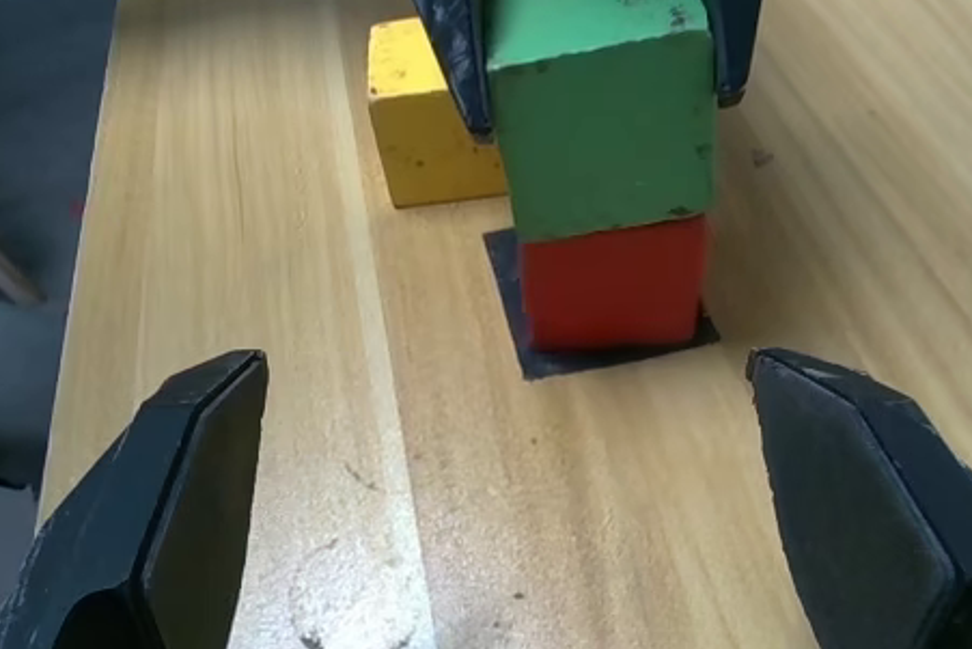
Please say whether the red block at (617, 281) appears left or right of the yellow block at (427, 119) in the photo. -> right
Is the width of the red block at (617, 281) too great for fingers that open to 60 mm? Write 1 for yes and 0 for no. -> 0
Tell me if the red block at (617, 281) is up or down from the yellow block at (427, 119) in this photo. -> down
